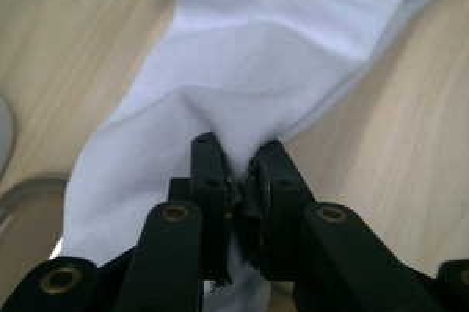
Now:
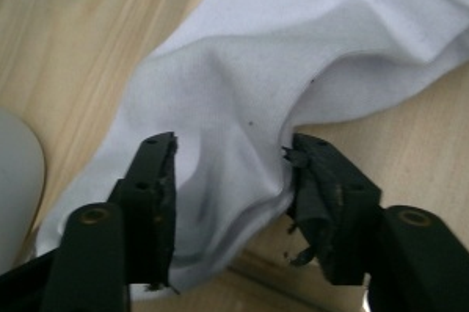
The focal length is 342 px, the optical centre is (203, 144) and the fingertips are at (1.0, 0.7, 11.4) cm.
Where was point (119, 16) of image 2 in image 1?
[104, 4]
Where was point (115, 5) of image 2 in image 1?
out of view
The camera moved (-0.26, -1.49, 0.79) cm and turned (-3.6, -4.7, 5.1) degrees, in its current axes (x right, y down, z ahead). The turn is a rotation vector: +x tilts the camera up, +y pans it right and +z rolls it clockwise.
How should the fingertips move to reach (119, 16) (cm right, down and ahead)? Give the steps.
Match in image 1: (104, 4)
Lens distortion: small
Corrected for the turn = (104, 4) rotated by (3.6, 4.7, -5.1) degrees = (119, -10)
Parallax in y = -10 − 16 = -26 px
Pixels from centre = -10 − 144 = -154 px
Depth = (focal length × move down − pixels from centre × move ahead) ÷ parallax = (342 × (-1.49) − (-154) × 0.79) ÷ (-26) = (-509.58 − (-121.66)) ÷ (-26) = -387.92 ÷ (-26) = 14.9 cm
Right of the camera = (x − centre x) × depth ÷ focal length = (119 − 203) × 14.9 ÷ 342 = -3.7 cm
Down from the camera = (y − centre y) × depth ÷ focal length = (16 − 144) × 14.9 ÷ 342 = -5.6 cm
Offset = (right, down, depth) − fingertips = (-3.7, -5.6, 14.9) − (1.0, 0.7, 11.4) = (-4.7, -6.3, 3.5) cm
Would closing now pinch that exact spot? no
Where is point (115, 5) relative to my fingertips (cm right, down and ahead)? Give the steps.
Match in image 1: out of view, so can't triangulate
Depth by eye ≈ 15.1 cm
Right of the camera = (x − centre x) × depth ÷ focal length = (115 − 203) × 15.1 ÷ 342 = -3.9 cm
Down from the camera = (y − centre y) × depth ÷ focal length = (5 − 144) × 15.1 ÷ 342 = -6.1 cm
Offset = (right, down, depth) − fingertips = (-3.9, -6.1, 15.1) − (1.0, 0.7, 11.4) = (-4.9, -6.8, 3.7) cm
Would closing now pinch that exact spot? no
